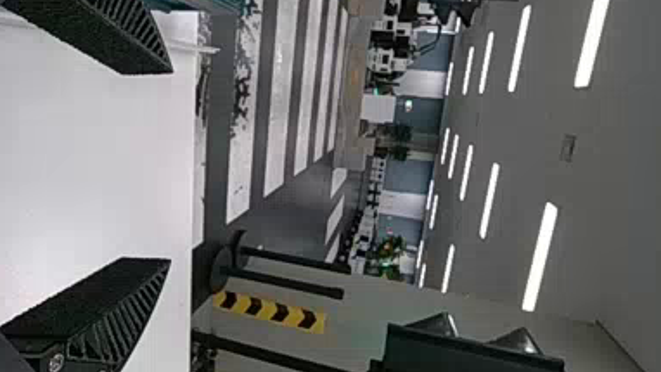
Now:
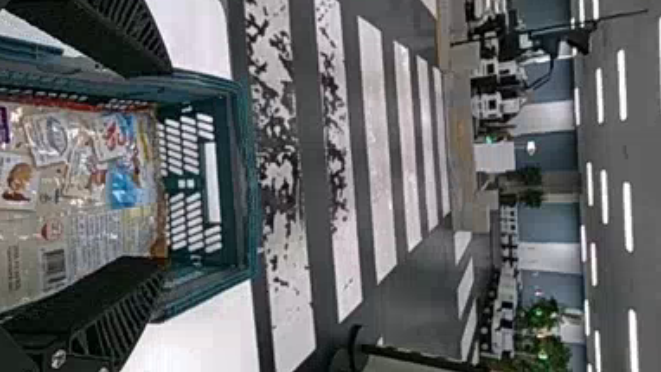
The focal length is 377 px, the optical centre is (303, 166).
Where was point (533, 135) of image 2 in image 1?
[411, 97]
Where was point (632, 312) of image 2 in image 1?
[452, 246]
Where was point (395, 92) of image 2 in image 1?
[306, 19]
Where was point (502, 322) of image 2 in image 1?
[358, 252]
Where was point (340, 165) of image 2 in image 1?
[246, 72]
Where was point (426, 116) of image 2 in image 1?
[328, 54]
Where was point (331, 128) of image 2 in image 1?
[243, 33]
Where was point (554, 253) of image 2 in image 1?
[406, 202]
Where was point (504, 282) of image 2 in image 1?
[364, 221]
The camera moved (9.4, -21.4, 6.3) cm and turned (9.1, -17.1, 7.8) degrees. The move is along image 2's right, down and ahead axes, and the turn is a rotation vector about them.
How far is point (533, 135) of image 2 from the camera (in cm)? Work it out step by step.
Same point in image 1: (411, 97)
Lens distortion: small
Without the rotation = (411, 97) rotated by (-9.1, 17.1, -7.8) degrees = (536, 129)
Disparity in y = 129 - 135 = -6 px, too small to triangulate
Estimated depth ~ 1255.9 cm
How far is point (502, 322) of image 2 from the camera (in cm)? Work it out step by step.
Same point in image 1: (358, 252)
Lens distortion: small
Without the rotation = (358, 252) rotated by (-9.1, 17.1, -7.8) degrees = (507, 313)
Disparity in y = 313 - 322 = -9 px, too small to triangulate
Estimated depth ~ 839.5 cm
